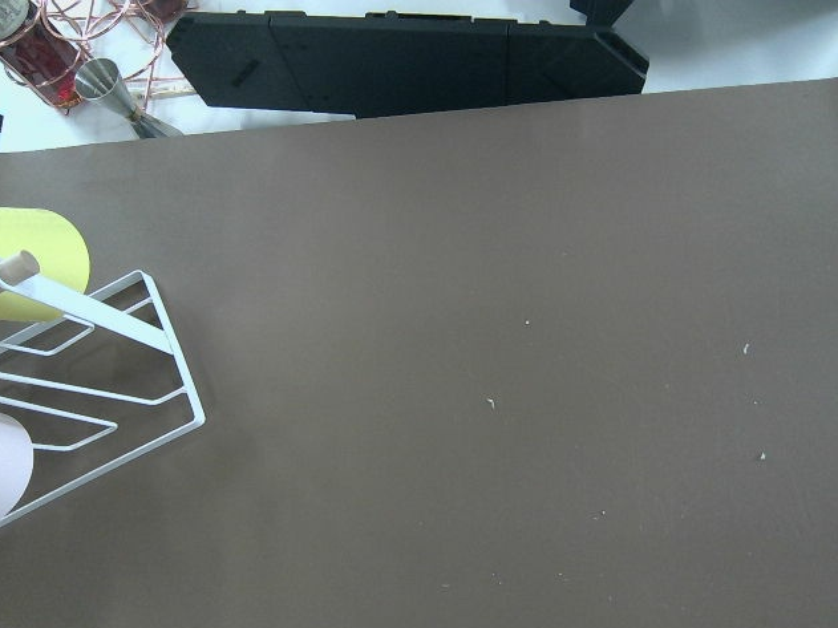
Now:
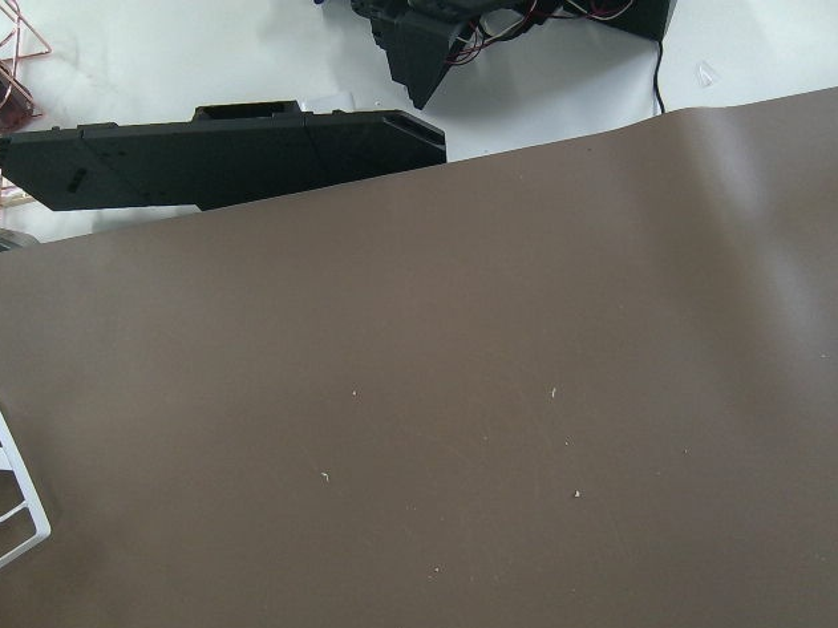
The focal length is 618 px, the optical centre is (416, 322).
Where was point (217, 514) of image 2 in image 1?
[375, 425]
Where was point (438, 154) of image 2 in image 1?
[637, 83]
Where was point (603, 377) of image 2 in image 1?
[802, 339]
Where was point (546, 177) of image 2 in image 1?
[755, 119]
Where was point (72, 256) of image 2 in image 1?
[239, 149]
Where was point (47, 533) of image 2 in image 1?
[201, 421]
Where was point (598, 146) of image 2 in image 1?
[816, 93]
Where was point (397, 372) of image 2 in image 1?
[575, 306]
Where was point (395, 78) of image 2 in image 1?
[573, 6]
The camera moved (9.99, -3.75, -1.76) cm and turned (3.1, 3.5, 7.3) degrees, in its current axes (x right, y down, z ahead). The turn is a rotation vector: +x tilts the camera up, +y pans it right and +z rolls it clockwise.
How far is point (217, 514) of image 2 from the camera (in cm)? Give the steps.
Same point in image 1: (375, 425)
Lens distortion: small
Corrected for the turn = (375, 425) rotated by (-3.1, -3.5, -7.3) degrees = (352, 467)
Disparity in x = 352 − 217 = 135 px
Pixels from centre = 352 − 416 = -64 px
Depth = (focal length × move right − pixels from centre × move ahead) / disparity = (618 × 9.99 − (-64) × (-1.76)) / 135 = (6173.82 − 112.64) / 135 = 6061.18 / 135 = 44.9 cm
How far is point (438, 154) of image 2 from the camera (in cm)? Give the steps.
Same point in image 1: (637, 83)
Lens distortion: small
Corrected for the turn = (637, 83) rotated by (-3.1, -3.5, -7.3) degrees = (563, 102)
Disparity in x = 563 − 438 = 125 px
Pixels from centre = 563 − 416 = 147 px
Depth = (focal length × move right − pixels from centre × move ahead) / disparity = (618 × 9.99 − 147 × (-1.76)) / 125 = (6173.82 − (-258.72)) / 125 = 6432.54 / 125 = 51.5 cm
